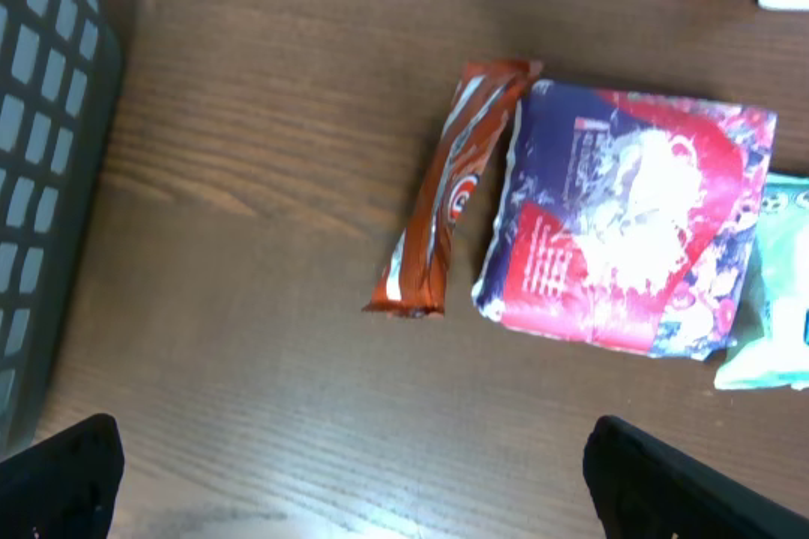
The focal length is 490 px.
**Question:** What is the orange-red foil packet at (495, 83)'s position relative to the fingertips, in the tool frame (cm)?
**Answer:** The fingertips need to go 8.3 cm to the right, 4.6 cm up and 23.1 cm forward.

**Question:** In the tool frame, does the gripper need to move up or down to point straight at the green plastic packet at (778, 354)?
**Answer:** For pointing at the green plastic packet at (778, 354), the required vertical shift in the tool frame is down.

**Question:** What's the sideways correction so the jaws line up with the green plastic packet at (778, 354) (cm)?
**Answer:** 21.8 cm to the right, roughly.

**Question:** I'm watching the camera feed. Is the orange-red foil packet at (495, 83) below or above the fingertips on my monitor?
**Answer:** In the picture, the orange-red foil packet at (495, 83) is above the fingertips.

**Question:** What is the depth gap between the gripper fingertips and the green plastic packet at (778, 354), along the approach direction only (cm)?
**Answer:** 13.2 cm more.

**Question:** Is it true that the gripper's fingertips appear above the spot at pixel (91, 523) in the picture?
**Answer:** Yes.

